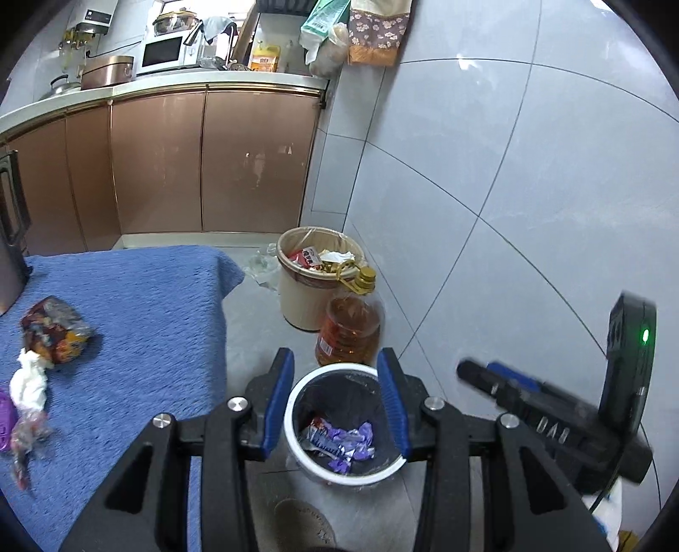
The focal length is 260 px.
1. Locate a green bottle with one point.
I can't answer that: there isn't a green bottle in the photo.
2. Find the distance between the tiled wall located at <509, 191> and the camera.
Somewhere near 313 mm.
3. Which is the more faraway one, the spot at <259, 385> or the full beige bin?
The full beige bin is deeper.
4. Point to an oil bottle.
<348, 331>
